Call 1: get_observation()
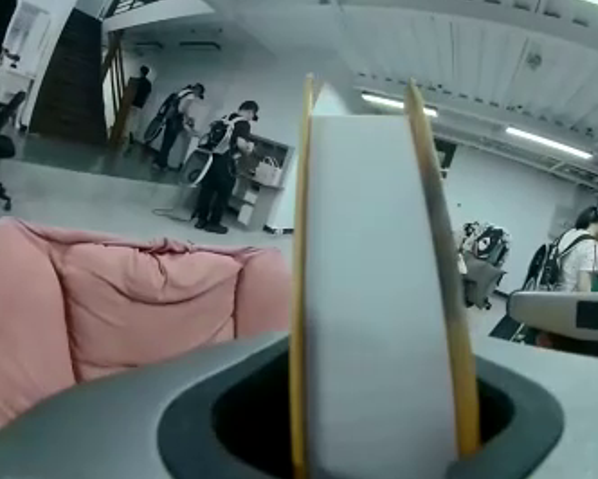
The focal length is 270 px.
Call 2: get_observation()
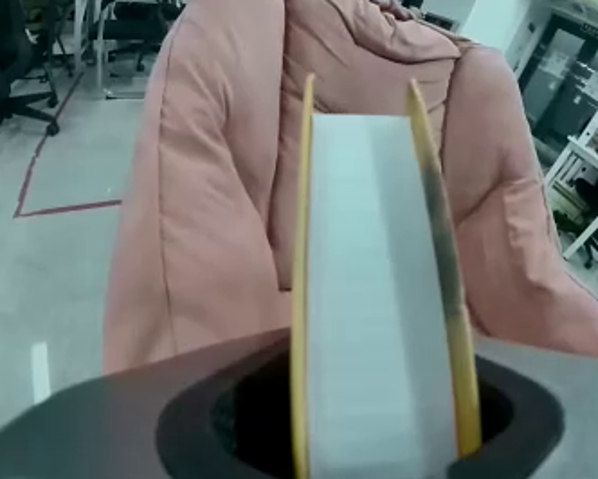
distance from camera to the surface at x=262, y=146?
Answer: About 0.33 metres
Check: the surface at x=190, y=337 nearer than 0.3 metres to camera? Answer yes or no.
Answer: Yes
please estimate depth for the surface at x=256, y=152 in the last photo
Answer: About 0.32 metres
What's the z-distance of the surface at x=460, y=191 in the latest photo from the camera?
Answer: About 0.47 metres
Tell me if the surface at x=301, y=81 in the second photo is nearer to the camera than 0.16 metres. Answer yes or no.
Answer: No
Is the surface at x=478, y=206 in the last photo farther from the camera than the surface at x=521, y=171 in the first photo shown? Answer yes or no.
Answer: No
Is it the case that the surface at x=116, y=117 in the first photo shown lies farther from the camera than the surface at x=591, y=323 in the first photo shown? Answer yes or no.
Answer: Yes
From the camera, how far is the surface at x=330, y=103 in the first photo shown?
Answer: About 3.82 metres
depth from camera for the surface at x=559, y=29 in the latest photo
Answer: About 2.48 metres
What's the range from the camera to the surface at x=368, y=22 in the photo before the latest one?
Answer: About 2.34 metres
